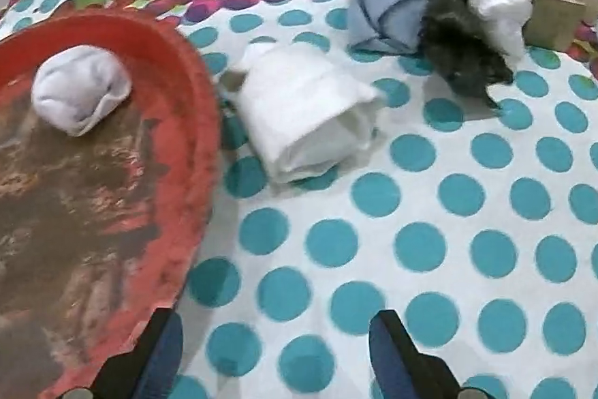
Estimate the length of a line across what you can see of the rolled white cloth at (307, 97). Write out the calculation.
Real size ≈ 5.7 cm
Opposite edges: (245, 133), (352, 72)
Size in the image = sqrt((352 - 245)^2 + (133 - 72)^2) = 123 px
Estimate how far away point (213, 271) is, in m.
0.192
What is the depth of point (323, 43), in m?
0.258
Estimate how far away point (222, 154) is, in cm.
22.5
